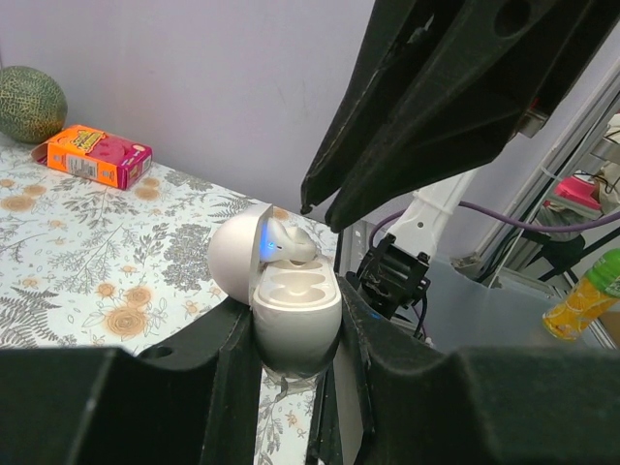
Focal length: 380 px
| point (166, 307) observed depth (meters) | 0.47 |
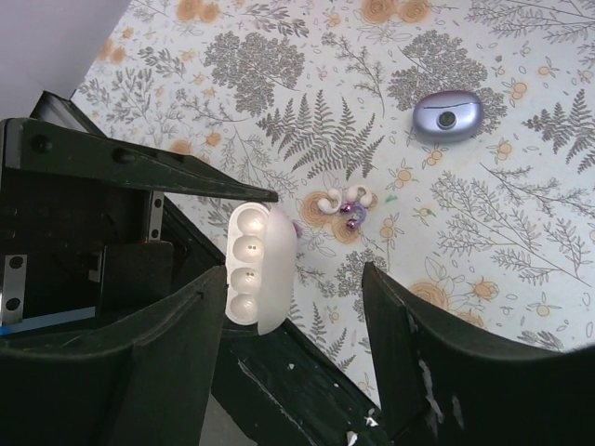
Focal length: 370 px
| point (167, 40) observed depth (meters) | 0.53 |
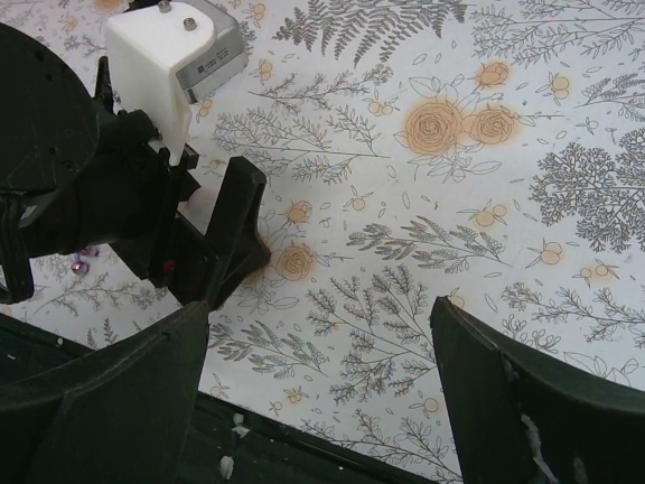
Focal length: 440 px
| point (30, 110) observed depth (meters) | 0.14 |
